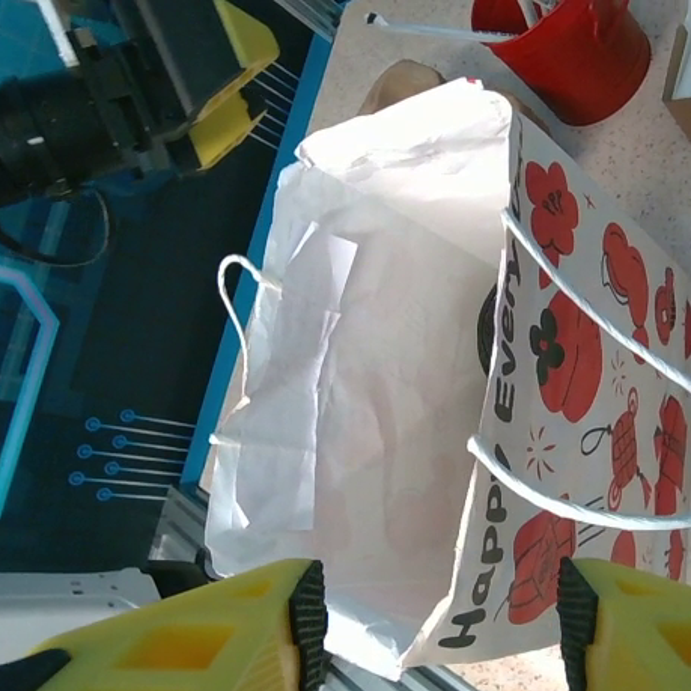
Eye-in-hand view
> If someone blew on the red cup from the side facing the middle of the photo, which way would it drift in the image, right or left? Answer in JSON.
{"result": "right"}
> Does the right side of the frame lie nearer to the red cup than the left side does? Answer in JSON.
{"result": "yes"}
